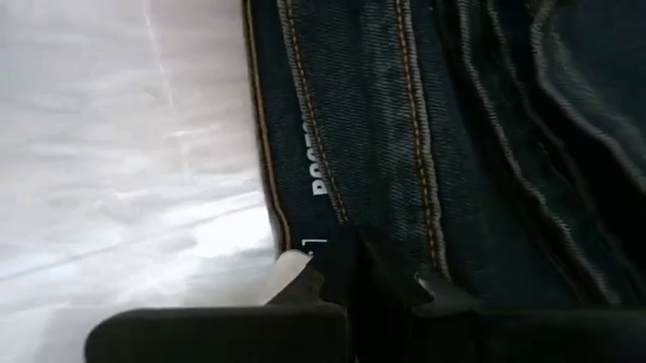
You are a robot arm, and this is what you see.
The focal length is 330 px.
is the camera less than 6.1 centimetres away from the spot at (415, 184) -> no
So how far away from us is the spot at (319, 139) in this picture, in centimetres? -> roughly 11.9 centimetres
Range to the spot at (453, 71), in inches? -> roughly 5.2 inches
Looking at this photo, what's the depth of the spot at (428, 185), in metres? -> roughly 0.121 metres
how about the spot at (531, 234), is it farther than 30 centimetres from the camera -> no
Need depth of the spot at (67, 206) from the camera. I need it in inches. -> roughly 3.8 inches
